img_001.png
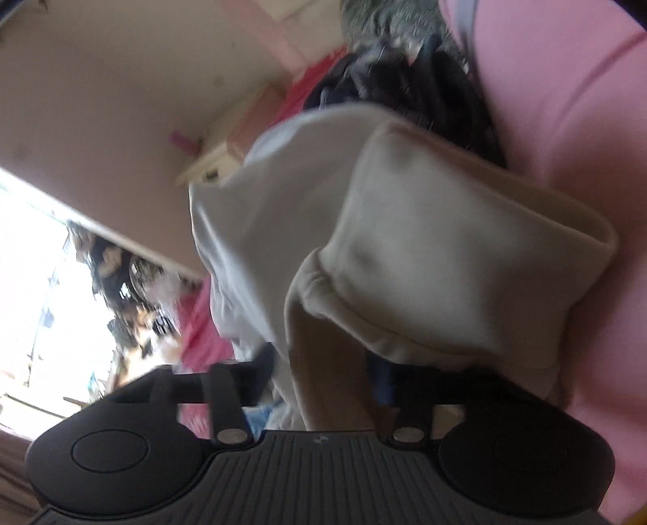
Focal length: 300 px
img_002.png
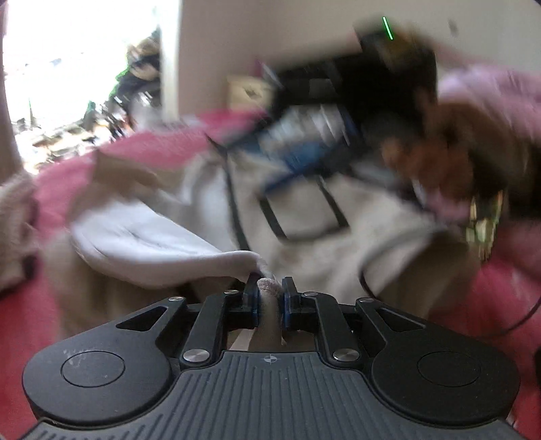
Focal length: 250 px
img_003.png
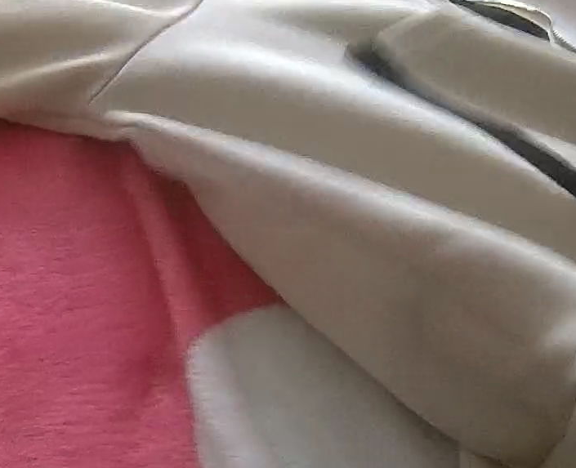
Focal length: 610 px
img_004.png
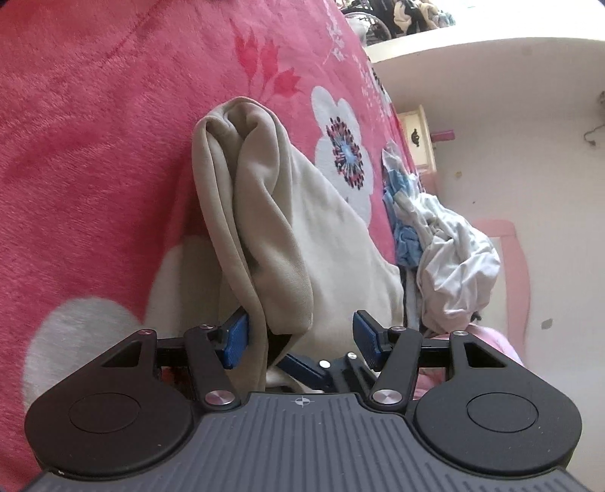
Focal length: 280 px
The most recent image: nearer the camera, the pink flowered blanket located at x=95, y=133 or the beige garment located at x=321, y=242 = the pink flowered blanket
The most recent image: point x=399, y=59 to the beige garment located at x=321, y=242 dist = 1.81 m
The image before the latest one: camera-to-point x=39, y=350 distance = 0.20 m
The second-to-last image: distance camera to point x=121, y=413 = 0.19 m
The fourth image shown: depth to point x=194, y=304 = 0.17 m
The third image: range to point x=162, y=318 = 0.21 m
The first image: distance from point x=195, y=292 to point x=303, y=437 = 1.85 m
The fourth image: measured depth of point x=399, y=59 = 1.46 m
